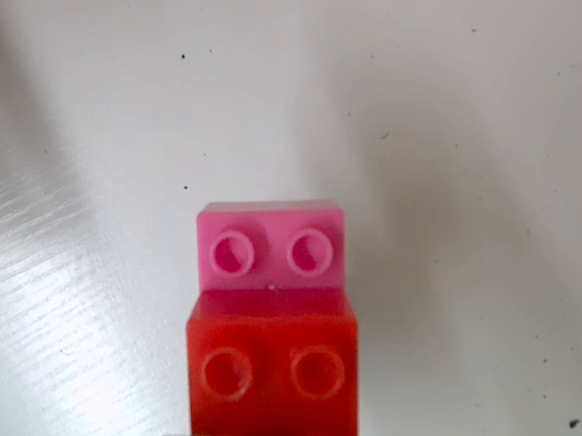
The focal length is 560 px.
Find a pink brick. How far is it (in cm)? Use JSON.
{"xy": [265, 246], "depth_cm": 10.9}
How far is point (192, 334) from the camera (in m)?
0.10
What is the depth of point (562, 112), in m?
0.21
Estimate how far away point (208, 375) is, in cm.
9.7
